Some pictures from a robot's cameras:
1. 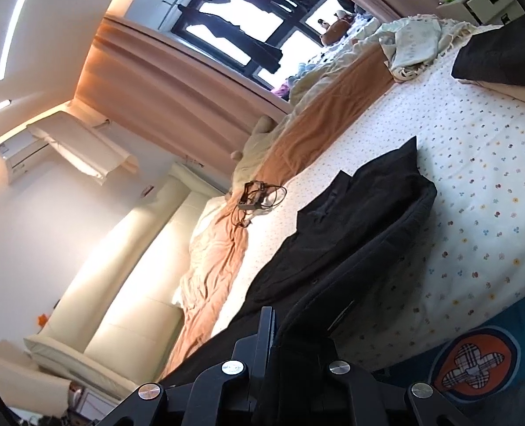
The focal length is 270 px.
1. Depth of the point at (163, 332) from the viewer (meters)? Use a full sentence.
The camera is separated from the point at (163, 332) by 1.26 m.
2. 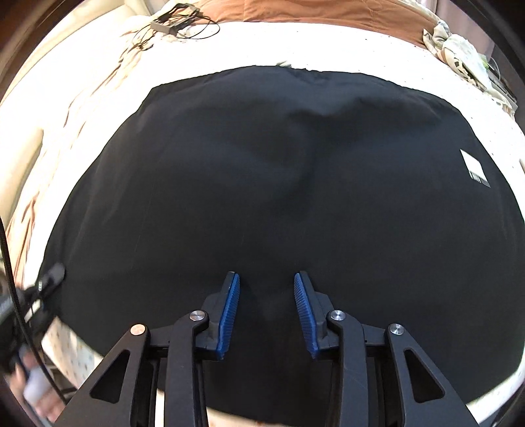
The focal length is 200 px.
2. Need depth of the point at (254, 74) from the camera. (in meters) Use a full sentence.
The depth of the point at (254, 74) is 0.17 m.
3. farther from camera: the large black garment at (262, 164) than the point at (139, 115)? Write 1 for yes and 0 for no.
0
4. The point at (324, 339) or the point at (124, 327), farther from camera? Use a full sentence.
Comparing how far the point at (324, 339) and the point at (124, 327) are from the camera, the farther is the point at (124, 327).
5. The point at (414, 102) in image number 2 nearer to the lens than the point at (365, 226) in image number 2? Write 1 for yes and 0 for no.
0
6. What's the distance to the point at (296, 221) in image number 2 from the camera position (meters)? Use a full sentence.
The camera is separated from the point at (296, 221) in image number 2 by 0.13 m.
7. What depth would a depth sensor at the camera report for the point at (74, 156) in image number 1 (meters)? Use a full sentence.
In camera coordinates, the point at (74, 156) in image number 1 has a depth of 1.55 m.
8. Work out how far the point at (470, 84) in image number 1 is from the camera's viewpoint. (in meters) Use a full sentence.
The distance between the lens and the point at (470, 84) in image number 1 is 0.40 m.
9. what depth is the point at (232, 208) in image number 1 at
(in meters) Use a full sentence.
The range from the camera to the point at (232, 208) in image number 1 is 1.40 m.
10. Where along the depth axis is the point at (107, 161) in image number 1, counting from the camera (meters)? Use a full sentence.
The z-distance from the camera to the point at (107, 161) in image number 1 is 1.73 m.
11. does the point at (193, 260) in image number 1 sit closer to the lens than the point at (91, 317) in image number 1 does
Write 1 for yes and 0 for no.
0
